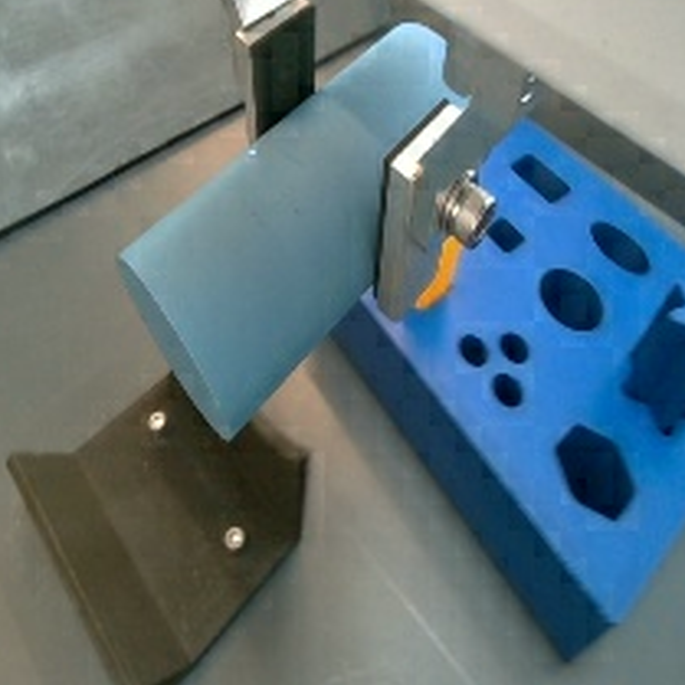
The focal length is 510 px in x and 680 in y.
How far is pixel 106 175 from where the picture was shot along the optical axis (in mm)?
418

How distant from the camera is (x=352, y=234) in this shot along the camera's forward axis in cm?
13.3

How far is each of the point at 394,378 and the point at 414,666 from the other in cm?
12.2

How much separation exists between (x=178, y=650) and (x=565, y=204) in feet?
1.141

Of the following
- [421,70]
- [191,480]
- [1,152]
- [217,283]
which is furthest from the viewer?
[1,152]

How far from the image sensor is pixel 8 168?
37.5cm

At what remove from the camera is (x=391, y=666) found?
0.888ft

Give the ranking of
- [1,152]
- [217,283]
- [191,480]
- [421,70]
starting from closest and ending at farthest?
[217,283] → [421,70] → [191,480] → [1,152]

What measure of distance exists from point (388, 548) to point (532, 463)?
88mm

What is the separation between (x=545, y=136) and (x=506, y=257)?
0.431 feet

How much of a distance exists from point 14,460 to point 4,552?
45 millimetres

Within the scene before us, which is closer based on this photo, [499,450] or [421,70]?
[421,70]

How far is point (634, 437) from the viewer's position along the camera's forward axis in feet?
0.975

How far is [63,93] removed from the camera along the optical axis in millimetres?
398

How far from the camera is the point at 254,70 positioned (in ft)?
0.436

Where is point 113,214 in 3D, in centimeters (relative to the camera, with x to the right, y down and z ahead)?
(-18.7, -7.8, 40.5)

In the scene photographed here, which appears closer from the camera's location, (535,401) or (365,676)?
(365,676)

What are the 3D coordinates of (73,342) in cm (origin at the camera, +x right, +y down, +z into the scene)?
(-18.5, 0.0, 34.1)

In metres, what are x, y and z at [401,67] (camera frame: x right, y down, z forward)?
(0.017, -0.060, 0.147)

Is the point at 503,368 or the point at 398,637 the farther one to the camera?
the point at 503,368

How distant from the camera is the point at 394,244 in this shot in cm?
12.3

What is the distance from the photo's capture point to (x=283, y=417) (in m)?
0.334
